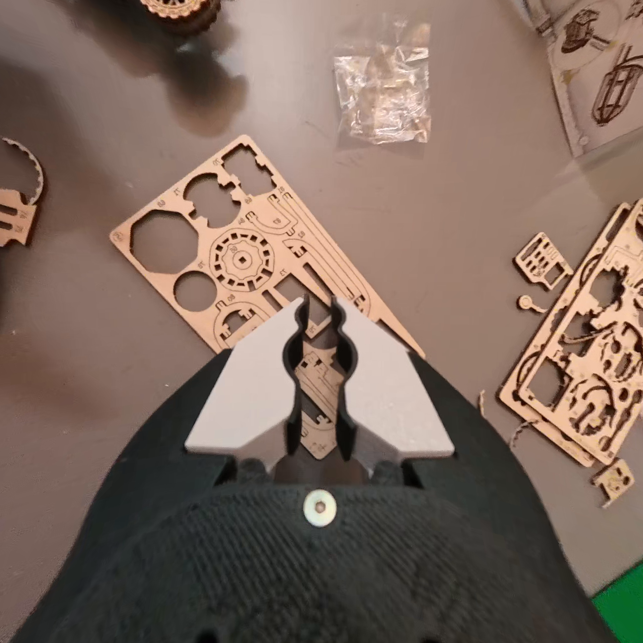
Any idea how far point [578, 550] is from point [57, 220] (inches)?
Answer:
They're about 15 inches apart.
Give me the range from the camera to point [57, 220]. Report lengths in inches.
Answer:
Estimated at 5 inches.
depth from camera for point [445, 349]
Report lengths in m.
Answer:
Roughly 0.17 meters from the viewpoint.
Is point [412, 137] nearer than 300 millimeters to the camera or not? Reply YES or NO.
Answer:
YES.
